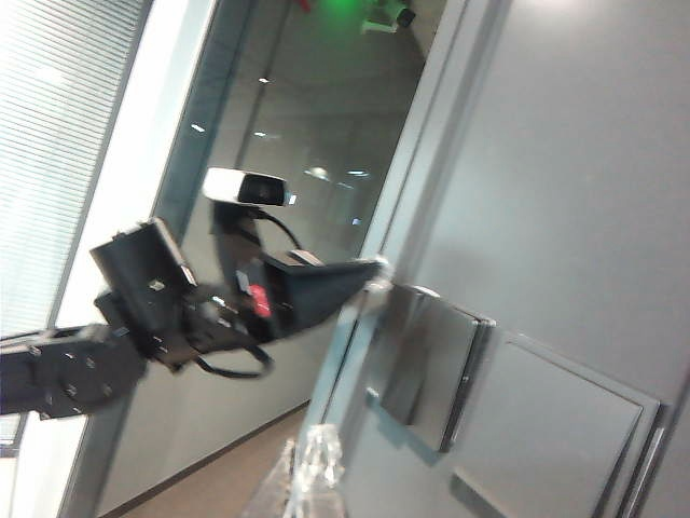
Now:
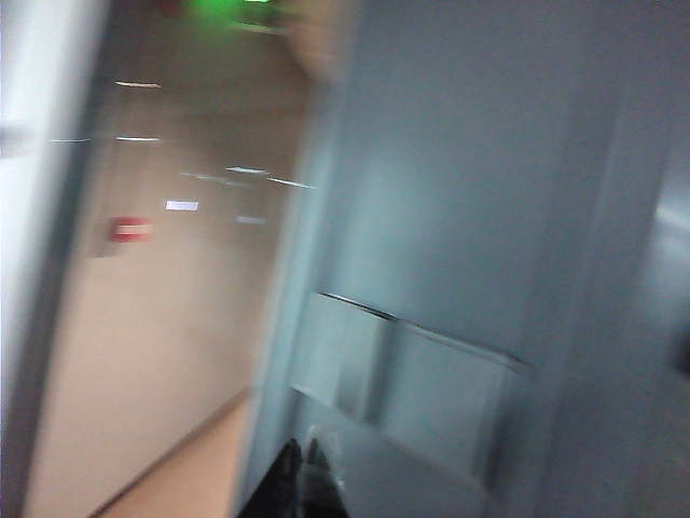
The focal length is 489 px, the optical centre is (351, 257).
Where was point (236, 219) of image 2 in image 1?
[339, 219]
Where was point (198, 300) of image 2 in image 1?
hidden
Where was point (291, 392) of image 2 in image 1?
[354, 394]
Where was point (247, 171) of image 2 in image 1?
[356, 172]
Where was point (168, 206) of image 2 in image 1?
hidden
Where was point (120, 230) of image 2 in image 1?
hidden
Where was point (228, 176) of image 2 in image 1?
[336, 175]
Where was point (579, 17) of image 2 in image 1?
out of view
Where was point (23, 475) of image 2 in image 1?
[110, 432]
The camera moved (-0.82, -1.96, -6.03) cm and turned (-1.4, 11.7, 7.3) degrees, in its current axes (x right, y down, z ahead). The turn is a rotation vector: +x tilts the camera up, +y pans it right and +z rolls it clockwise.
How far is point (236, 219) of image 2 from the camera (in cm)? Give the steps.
In image 1: (339, 219)
Lens distortion: small
Corrected for the turn = (339, 219) rotated by (1.4, -11.7, -7.3) degrees = (232, 214)
Shift in y = 214 - 219 = -5 px, too small to triangulate
Estimated depth ≈ 227.2 cm
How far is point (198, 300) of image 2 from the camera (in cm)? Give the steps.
In image 1: hidden, so can't triangulate
Estimated depth ≈ 207.4 cm
